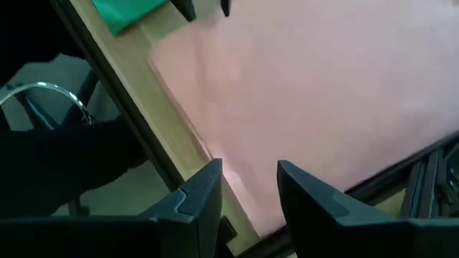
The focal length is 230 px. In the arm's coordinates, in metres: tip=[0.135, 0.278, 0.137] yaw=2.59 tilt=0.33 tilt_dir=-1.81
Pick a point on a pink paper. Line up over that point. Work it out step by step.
Pink paper: at (311, 82)
Where the gripper would land: (253, 140)
Gap right in the image ≈ 0.061 m
Gap up in the image ≈ 0.062 m
Image right, in the arm's axes = (cos(yaw), sin(yaw)) = (cos(2.59), sin(2.59)) = (-0.852, 0.524)
Image up, in the arm's axes = (-sin(yaw), cos(yaw)) = (-0.524, -0.852)
Move = gap right × image right + gap up × image up = 0.061 × (-0.852, 0.524) + 0.062 × (-0.524, -0.852) = (-0.084, -0.021) m
Goal = tip + move = (0.135, 0.278) + (-0.084, -0.021) = (0.051, 0.257) m
Distance to move = √((-0.084)² + (-0.021)²) = 0.087 m
Lined up to begin with (within 0.02 m)? 0.087 ≥ 0.02, so no
